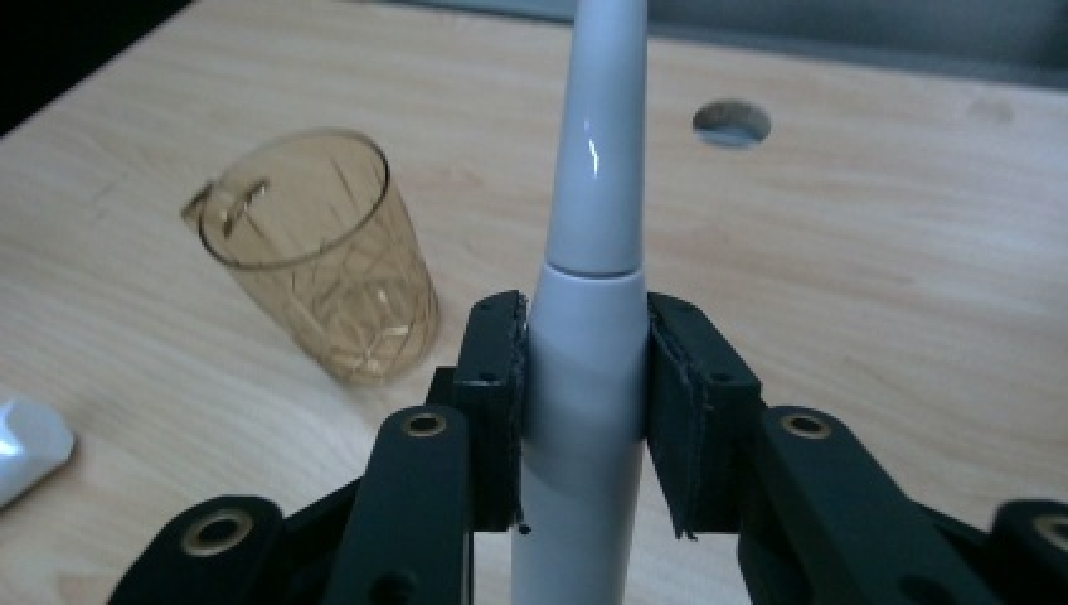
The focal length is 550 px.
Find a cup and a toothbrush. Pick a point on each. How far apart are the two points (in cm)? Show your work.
Cup: at (298, 220), depth ~ 26.7 cm
Toothbrush: at (588, 331), depth ~ 8.7 cm
Offset across the image ~ 13.1 cm
Depth offset = 26.7 - 8.7 = 18.0 cm
Straight-line distance = sqrt(offset across the image**2 + depth offset**2) = sqrt(13.1**2 + 18.0**2) = 22.3 cm
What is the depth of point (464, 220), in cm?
33.4
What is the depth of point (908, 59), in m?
1.231
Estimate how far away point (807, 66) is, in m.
0.379
